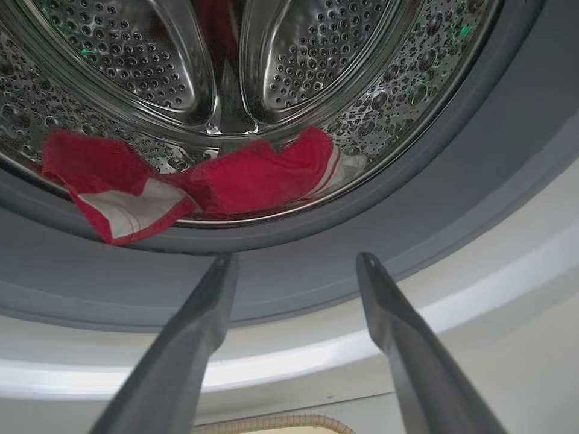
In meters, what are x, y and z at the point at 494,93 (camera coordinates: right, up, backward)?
(0.087, 0.053, -0.120)

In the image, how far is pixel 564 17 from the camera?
0.096m

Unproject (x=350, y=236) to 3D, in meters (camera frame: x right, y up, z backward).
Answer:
(0.033, -0.010, -0.154)

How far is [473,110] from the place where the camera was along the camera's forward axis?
0.422ft

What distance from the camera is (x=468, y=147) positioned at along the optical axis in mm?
131

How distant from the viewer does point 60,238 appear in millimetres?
136

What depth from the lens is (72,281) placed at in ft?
0.426

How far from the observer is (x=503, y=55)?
11.5 centimetres

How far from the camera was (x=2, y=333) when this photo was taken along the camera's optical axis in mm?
142

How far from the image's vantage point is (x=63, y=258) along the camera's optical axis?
0.436ft

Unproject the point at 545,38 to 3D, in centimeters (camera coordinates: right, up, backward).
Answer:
(9.4, 6.6, -10.2)

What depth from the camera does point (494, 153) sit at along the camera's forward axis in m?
0.122
